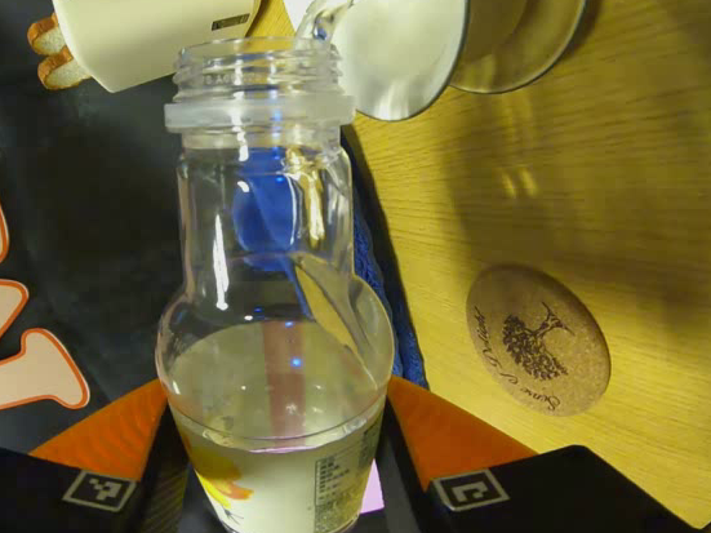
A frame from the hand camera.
Operator: Looking at this photo, what's the depth of the round cork coaster at (537, 342)? Round it. Tell me briefly.
Robot: Roughly 0.20 m.
Operator: How far off is the round cork coaster at (537, 342) from the spot at pixel (223, 169)? Round it. Tell me briefly.
Robot: My estimate is 0.19 m.
Operator: What's the z-distance of the spot at pixel (76, 47) from the camera? Round it. Tell me briefly.
Robot: Approximately 0.21 m.
